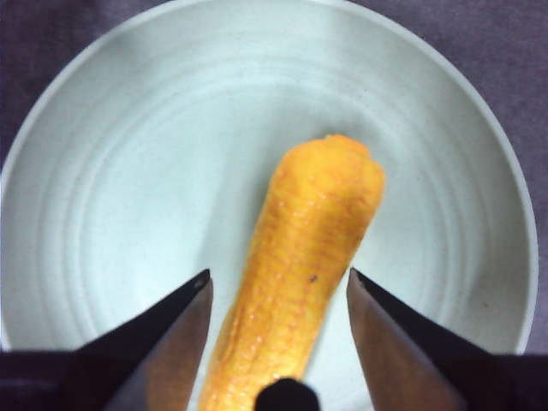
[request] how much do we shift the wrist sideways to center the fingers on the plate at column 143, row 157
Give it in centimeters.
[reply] 5.7 cm left
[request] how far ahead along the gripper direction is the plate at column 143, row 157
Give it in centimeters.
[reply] Approx. 4.3 cm
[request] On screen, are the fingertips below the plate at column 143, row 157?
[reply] Yes
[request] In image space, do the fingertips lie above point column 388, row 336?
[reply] Yes
